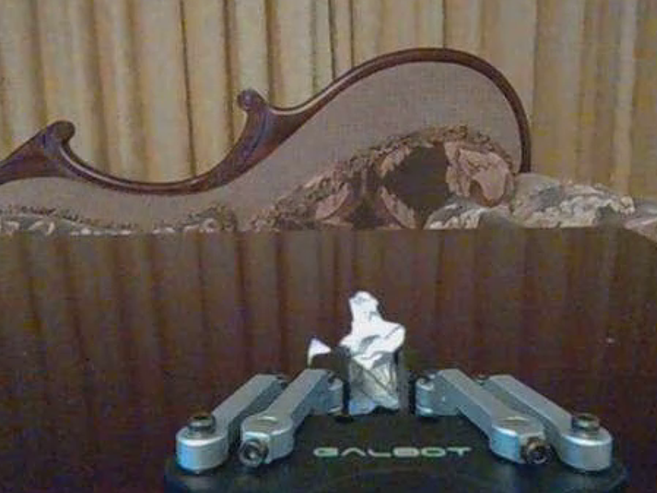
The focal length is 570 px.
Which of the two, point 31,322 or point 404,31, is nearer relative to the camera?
point 31,322

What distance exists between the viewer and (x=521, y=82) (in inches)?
82.21

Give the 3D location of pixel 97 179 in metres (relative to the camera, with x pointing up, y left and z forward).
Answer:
(0.198, 0.676, 1.689)

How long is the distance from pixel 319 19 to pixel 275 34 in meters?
0.167

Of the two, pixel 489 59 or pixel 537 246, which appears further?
pixel 489 59

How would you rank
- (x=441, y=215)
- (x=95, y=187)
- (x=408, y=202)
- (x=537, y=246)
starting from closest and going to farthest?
(x=537, y=246)
(x=441, y=215)
(x=408, y=202)
(x=95, y=187)

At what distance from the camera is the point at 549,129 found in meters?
2.153

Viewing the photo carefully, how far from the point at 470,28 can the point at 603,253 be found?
1.853 meters

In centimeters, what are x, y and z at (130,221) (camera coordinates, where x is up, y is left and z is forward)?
(6.8, 53.2, 155.7)

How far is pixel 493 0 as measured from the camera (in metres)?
2.054

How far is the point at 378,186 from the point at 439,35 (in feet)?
3.172

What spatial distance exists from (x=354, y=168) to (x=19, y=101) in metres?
1.479

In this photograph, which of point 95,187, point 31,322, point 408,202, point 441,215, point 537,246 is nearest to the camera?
point 31,322

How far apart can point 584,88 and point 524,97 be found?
0.240 metres

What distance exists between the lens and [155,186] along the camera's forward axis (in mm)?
1690

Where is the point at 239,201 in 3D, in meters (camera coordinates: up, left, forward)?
(0.129, 0.250, 1.624)

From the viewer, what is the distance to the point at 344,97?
5.311ft

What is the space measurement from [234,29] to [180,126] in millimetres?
406

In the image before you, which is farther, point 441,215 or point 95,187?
point 95,187

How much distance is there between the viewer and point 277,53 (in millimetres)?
2063

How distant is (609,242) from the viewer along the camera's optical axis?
45.8 cm

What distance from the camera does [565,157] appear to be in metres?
2.174

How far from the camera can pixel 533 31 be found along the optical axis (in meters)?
2.050
